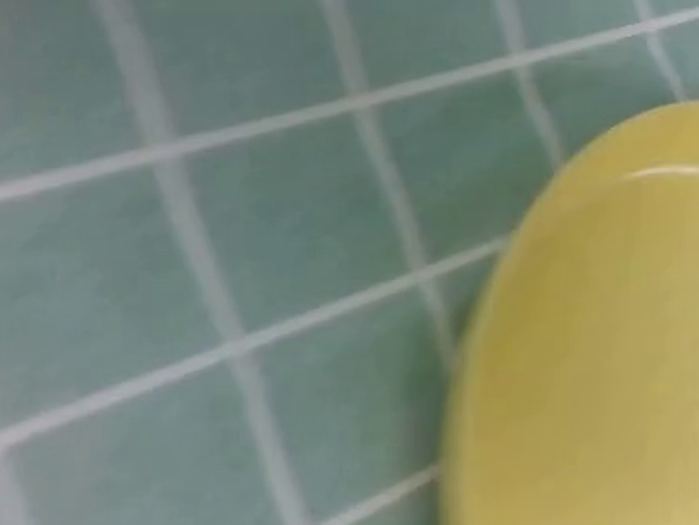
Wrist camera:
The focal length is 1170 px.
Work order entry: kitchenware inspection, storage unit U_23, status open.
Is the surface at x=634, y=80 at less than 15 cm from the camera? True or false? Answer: false
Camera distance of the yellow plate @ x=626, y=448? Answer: I'd estimate 28.6 cm.
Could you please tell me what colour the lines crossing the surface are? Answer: The lines are a pale, whitish colour.
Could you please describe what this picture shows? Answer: The picture shows a slightly blurry close-up of a smooth, rounded yellow object, partly in view, on a green surface with a grid of pale lines.
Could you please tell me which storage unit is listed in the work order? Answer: Storage unit U_23.
